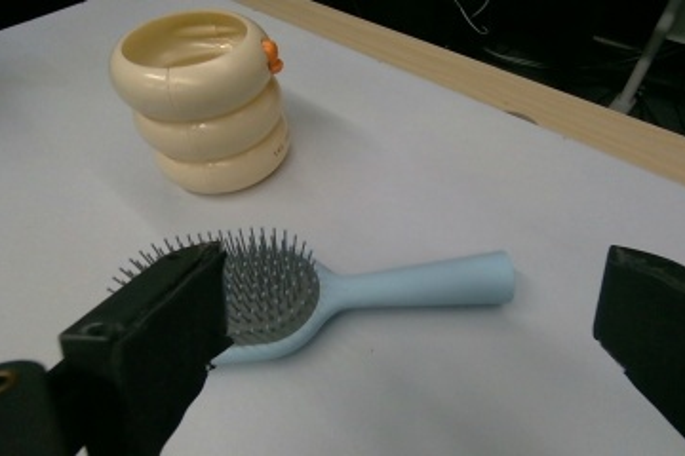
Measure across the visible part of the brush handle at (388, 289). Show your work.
Physical size ≈ 10.8 cm
Edge pixels: (321, 297), (512, 276)
Size in pixels = √((512 − 321)² + (297 − 276)²) = 192 px
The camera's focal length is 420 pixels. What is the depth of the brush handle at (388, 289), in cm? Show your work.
Depth = focal length × physical size / size in pixels = 420 × 10.8 / 192 = 23.6 cm
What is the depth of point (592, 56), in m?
1.588
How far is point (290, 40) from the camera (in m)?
0.459
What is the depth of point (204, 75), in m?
0.240
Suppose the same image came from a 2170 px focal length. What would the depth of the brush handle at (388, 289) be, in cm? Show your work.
Depth = focal length × physical size / size in pixels = 2170 × 10.8 / 192 = 122.1 cm
